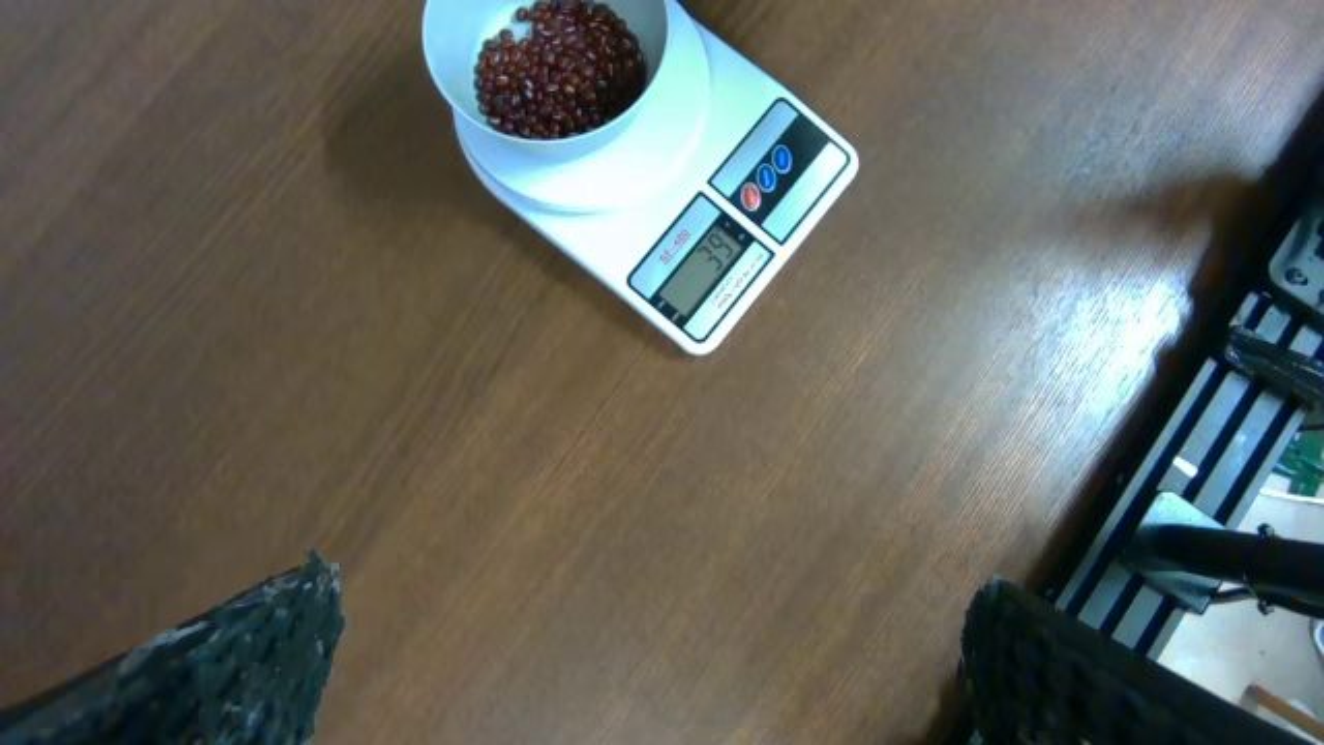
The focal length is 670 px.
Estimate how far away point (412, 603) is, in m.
0.373
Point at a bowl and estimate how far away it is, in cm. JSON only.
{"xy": [458, 42], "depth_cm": 34.6}
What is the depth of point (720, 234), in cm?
37.9
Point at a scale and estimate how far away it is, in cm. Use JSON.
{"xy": [683, 210], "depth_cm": 37.7}
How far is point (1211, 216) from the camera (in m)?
0.401
